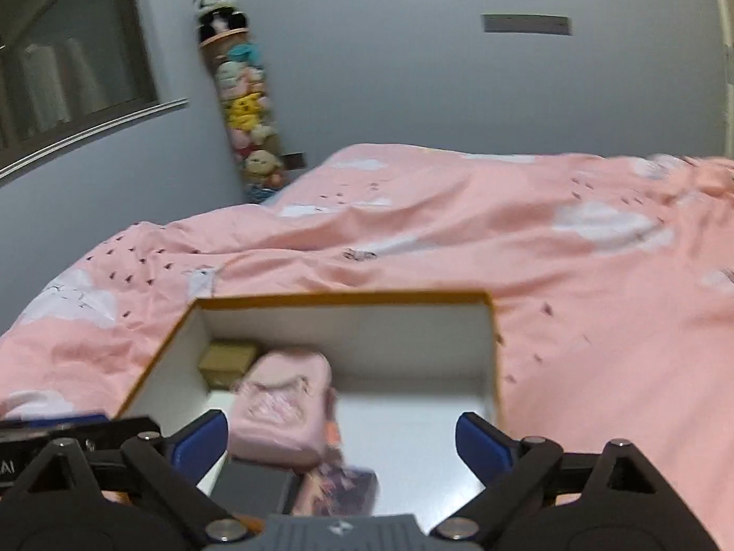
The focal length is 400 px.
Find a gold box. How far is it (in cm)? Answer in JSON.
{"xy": [226, 360], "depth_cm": 40.1}
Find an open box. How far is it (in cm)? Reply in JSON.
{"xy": [350, 299], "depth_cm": 35.4}
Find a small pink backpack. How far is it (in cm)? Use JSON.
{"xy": [282, 404], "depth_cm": 34.4}
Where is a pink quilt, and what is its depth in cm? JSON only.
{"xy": [613, 283], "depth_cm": 44.6}
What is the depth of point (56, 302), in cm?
48.4
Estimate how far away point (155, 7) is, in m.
1.320
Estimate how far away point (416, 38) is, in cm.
152.6
